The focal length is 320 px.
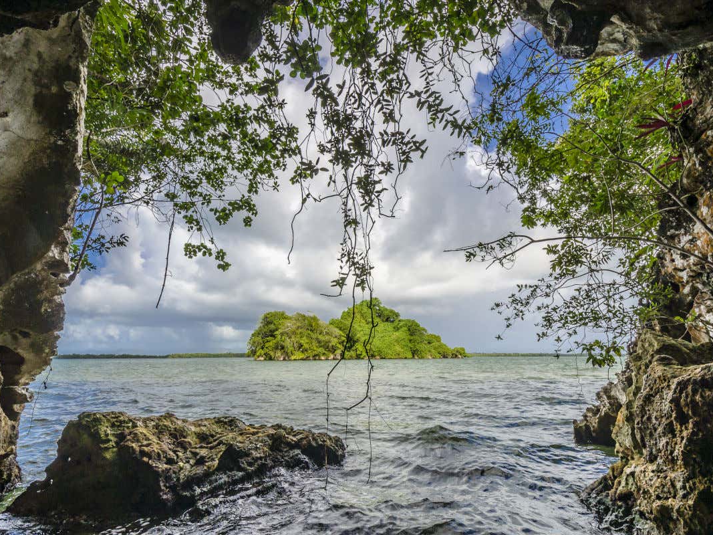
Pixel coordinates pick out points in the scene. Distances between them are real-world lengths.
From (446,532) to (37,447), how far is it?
32.6 feet

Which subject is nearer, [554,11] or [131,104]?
[554,11]

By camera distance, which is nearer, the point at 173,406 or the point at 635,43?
the point at 635,43

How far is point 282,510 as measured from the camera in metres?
4.95

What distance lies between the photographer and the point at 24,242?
15.1 ft

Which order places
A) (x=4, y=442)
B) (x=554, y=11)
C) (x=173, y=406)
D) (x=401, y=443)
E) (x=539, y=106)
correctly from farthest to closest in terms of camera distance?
(x=173, y=406) > (x=401, y=443) > (x=4, y=442) > (x=539, y=106) > (x=554, y=11)

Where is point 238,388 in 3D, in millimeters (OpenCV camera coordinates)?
(-7596, 7720, 20229)

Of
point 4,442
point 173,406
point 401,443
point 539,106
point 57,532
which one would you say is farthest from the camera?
point 173,406

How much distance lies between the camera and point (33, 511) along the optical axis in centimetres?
452

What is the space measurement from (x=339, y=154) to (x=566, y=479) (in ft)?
24.0

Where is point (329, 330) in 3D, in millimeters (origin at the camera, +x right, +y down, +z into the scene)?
(-5146, 11543, 58613)

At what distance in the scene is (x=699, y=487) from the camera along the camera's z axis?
10.5 ft

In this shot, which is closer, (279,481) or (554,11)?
(554,11)

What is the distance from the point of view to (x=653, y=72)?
6.53 metres

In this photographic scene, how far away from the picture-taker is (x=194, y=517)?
4.63 metres

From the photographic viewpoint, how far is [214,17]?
8.88 ft

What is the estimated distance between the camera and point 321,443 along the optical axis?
6.93m

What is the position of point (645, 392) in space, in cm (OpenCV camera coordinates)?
(372, 162, 415)

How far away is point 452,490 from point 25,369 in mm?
8186

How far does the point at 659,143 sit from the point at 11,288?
38.7 feet

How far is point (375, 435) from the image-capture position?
9.19m

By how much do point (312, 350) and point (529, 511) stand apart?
182 feet

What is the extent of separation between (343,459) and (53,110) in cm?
801
